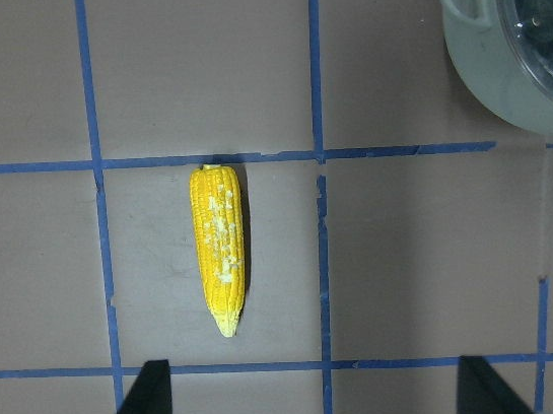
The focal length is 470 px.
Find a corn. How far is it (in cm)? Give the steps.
Position in the image: (215, 201)
Opposite edges: (213, 166), (225, 336)
Size in pixels = √((225 - 213)² + (336 - 166)²) = 170 px
Actual size ≈ 18.0 cm
Depth = focal length × actual size / size in pixels = 470 × 18.0 / 170 = 49.8 cm
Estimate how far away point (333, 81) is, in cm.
48.3
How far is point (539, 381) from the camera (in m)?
0.53
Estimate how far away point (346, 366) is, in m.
0.53
